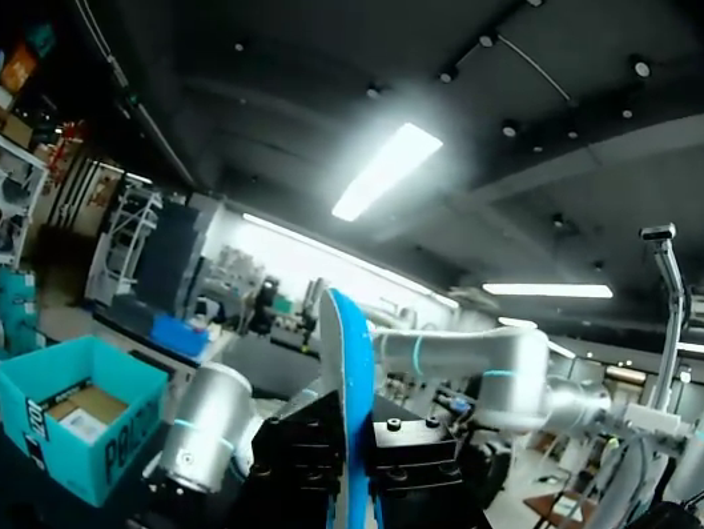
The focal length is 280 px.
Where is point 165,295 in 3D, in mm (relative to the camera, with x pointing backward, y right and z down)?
(-1593, -1258, 175)

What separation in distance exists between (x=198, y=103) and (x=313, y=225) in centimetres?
273.0

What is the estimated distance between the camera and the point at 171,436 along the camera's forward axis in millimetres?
269

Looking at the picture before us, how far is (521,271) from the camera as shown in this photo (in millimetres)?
3885

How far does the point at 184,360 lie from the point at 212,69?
2896mm

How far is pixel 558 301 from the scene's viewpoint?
4.044 meters

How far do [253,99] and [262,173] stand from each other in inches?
64.68

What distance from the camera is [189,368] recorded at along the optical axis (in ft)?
3.957

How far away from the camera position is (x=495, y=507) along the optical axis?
1.450 m

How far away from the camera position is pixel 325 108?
252.0 cm

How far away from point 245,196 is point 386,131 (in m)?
2.983

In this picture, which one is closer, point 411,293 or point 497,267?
point 497,267

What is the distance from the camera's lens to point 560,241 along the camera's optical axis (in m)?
2.838

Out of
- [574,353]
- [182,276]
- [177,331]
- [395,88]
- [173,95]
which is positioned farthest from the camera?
[574,353]

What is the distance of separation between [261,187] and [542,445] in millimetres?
6230

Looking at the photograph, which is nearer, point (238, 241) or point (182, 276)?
point (182, 276)

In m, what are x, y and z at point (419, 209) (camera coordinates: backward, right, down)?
(-3.503, 0.865, -0.710)

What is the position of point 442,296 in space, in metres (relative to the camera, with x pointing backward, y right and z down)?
(-4.931, 1.652, 0.562)

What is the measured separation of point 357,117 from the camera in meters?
2.514

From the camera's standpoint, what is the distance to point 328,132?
9.375 ft

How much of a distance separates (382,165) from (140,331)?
7.038ft

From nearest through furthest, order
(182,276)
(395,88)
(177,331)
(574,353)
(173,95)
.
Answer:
(177,331) < (182,276) < (395,88) < (173,95) < (574,353)

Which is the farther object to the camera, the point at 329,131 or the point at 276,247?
the point at 276,247
